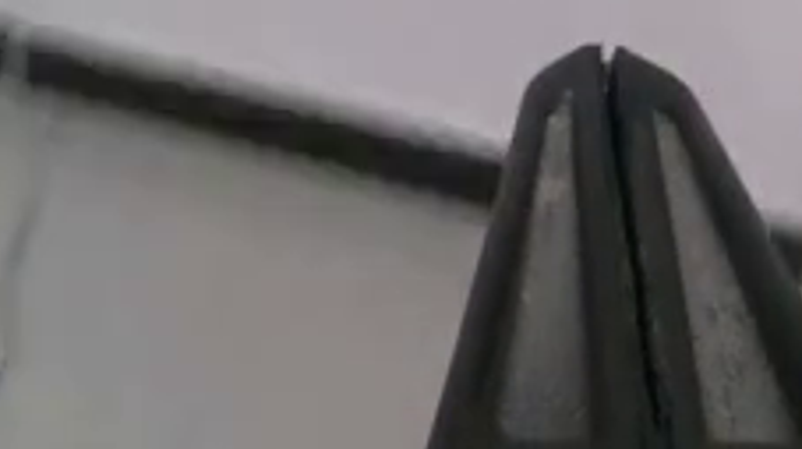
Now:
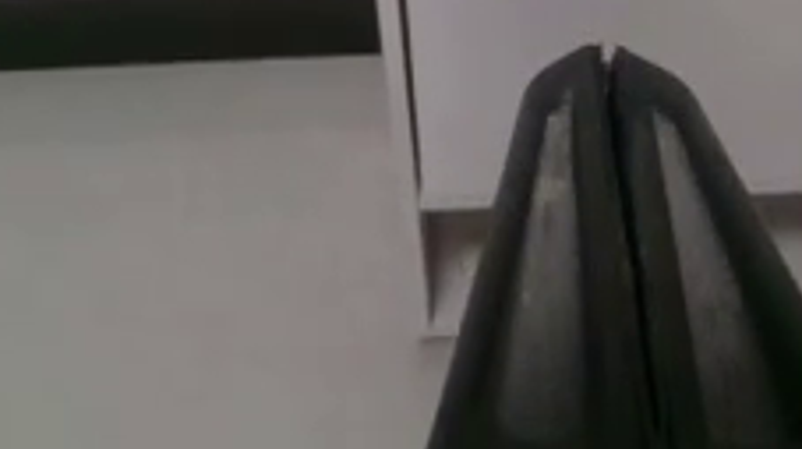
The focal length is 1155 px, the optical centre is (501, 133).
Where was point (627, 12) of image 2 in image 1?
out of view
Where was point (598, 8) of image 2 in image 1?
out of view
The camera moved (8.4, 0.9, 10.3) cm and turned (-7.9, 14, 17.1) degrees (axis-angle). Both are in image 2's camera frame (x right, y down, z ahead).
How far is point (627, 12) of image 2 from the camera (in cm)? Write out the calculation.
Match in image 1: out of view, so can't triangulate
Depth by eye ≈ 46.4 cm
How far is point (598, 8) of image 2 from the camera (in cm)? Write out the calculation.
Match in image 1: out of view, so can't triangulate
Depth by eye ≈ 46.1 cm
